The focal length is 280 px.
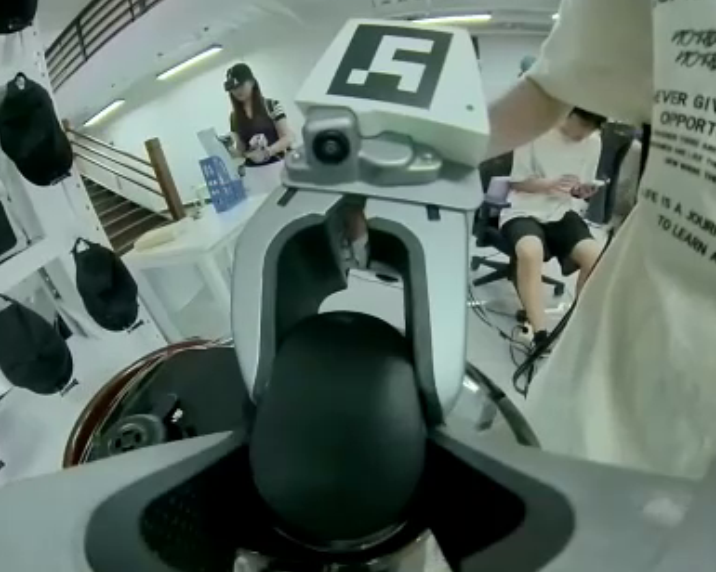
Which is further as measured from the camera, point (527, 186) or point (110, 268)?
point (527, 186)

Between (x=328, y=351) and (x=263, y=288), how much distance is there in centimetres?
4.1

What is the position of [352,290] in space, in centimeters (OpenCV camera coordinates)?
(-4.1, 3.4, 206.5)

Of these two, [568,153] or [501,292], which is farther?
[501,292]

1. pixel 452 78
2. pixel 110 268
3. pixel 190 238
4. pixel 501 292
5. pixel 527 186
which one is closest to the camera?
pixel 452 78

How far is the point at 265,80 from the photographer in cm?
340.4

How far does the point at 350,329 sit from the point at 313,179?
7.7 centimetres

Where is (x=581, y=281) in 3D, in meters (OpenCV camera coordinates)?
(1.028, -0.027, 1.124)

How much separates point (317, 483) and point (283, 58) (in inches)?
183.52

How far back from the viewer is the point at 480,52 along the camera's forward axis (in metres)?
4.460

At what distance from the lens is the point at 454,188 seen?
0.421 feet

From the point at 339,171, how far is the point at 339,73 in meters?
0.050

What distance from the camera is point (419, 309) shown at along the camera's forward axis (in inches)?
4.43

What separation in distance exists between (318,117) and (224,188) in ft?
4.957

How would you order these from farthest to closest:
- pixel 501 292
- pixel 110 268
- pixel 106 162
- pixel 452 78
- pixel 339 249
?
pixel 106 162 → pixel 501 292 → pixel 110 268 → pixel 339 249 → pixel 452 78

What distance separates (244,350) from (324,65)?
0.143 meters

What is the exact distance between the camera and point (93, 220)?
54.1 cm

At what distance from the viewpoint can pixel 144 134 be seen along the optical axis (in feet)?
12.231

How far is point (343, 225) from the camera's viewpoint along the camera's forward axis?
155 millimetres

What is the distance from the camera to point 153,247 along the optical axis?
3.785 ft

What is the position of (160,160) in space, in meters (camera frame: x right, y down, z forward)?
(-2.598, -1.707, 3.081)

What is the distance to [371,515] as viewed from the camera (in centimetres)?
7.6

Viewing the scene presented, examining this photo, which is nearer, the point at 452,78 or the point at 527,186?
the point at 452,78
